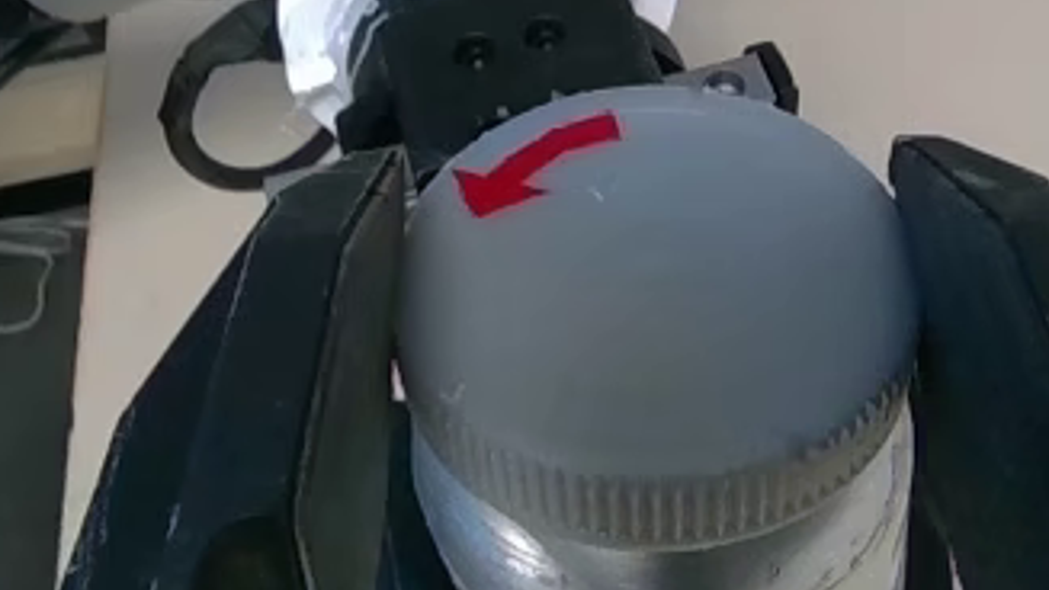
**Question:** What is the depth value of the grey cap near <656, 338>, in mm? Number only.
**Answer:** 110

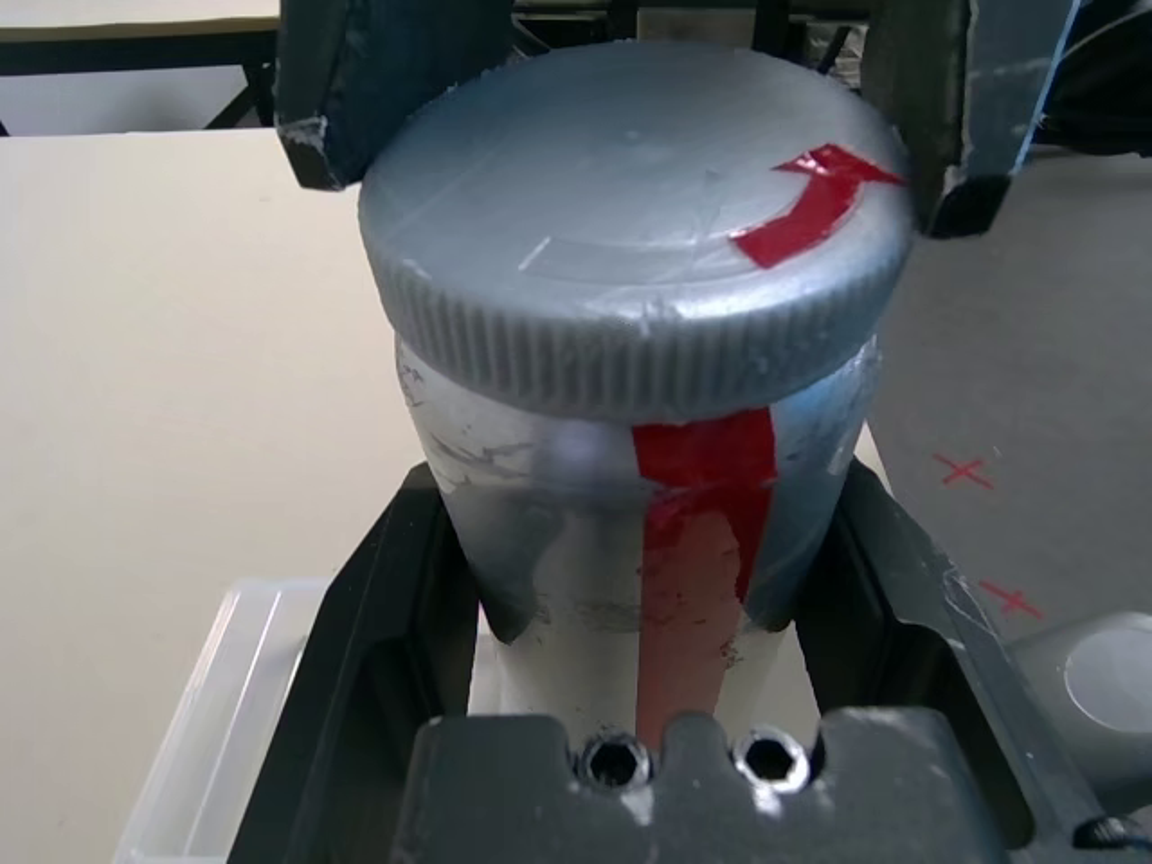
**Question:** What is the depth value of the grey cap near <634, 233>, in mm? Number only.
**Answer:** 67

